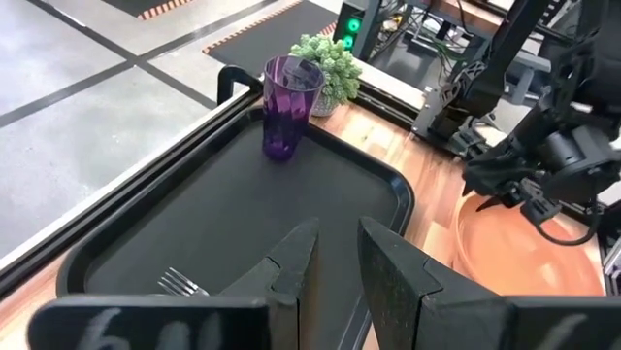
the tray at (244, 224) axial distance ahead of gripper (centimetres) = 31.8
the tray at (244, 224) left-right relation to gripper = left
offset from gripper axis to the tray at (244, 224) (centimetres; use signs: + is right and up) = [-11.3, -16.8]
